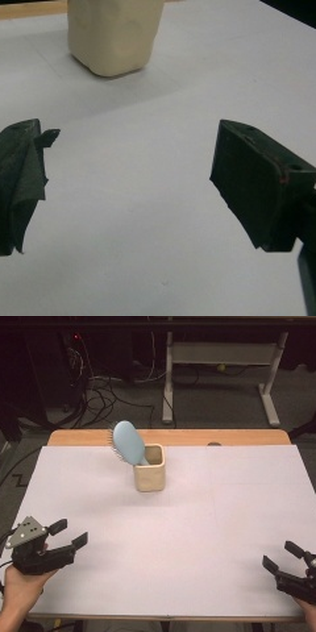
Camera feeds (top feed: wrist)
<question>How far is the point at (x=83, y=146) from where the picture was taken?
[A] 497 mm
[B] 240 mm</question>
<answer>[B] 240 mm</answer>
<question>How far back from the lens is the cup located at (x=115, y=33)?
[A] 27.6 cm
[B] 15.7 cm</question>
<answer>[A] 27.6 cm</answer>
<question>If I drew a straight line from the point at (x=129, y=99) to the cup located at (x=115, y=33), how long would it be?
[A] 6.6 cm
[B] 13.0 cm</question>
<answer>[A] 6.6 cm</answer>
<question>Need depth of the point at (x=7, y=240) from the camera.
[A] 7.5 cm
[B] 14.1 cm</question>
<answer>[A] 7.5 cm</answer>
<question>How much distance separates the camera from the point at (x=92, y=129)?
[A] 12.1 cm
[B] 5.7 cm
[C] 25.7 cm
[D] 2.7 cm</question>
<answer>[C] 25.7 cm</answer>
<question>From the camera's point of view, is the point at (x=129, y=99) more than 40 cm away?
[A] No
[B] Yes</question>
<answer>[A] No</answer>
